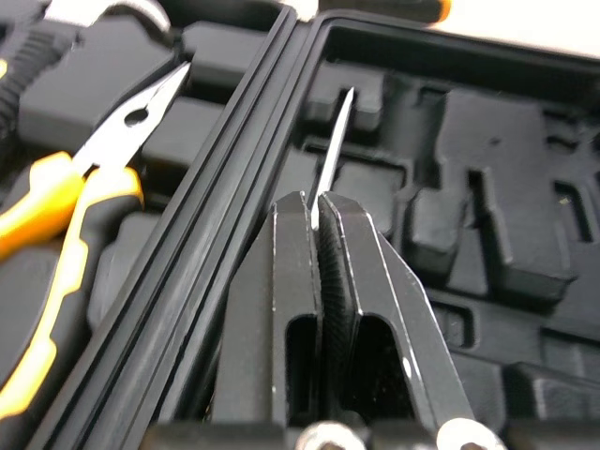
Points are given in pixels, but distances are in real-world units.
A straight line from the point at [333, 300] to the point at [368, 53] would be 0.149 m long.
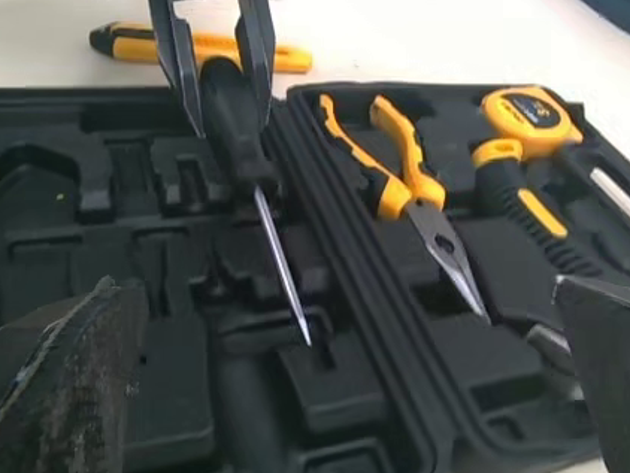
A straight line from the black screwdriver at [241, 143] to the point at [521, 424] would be 0.160 m long.
